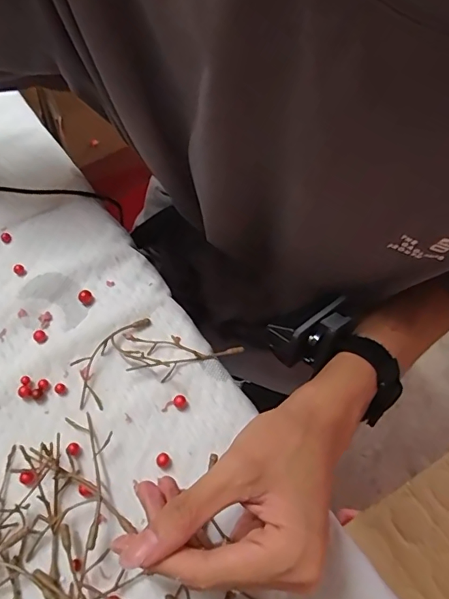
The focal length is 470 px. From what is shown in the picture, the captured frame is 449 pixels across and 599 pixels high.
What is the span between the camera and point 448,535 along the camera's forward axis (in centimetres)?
53.7

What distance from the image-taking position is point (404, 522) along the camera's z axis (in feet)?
1.78

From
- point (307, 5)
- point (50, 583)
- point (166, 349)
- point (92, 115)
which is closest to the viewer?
point (307, 5)

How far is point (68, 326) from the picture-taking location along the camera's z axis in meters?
0.34

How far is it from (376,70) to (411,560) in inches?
20.49

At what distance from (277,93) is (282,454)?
180 mm

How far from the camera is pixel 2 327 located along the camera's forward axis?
13.09 inches

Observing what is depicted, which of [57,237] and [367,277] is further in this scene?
[57,237]

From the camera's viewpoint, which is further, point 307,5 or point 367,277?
point 367,277

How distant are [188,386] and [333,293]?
0.430 ft

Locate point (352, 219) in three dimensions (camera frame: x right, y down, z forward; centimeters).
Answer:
(7.8, -4.9, 28.9)

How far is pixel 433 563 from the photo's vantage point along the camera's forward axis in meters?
0.52

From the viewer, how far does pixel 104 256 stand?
0.37 metres

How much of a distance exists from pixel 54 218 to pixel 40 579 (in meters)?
0.26

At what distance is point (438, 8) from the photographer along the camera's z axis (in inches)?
7.51

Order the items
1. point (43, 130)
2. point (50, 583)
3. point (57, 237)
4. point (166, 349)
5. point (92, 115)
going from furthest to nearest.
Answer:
1. point (92, 115)
2. point (43, 130)
3. point (57, 237)
4. point (166, 349)
5. point (50, 583)

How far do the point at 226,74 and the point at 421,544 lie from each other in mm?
539

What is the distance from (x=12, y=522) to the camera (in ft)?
0.88

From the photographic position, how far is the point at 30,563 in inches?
10.21

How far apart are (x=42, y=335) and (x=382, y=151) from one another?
24.7 centimetres

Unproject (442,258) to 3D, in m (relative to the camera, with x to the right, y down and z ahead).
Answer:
(0.143, -0.027, 0.309)

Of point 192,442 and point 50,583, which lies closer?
point 50,583

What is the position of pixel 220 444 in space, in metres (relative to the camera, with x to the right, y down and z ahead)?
(-0.003, 0.092, 0.298)
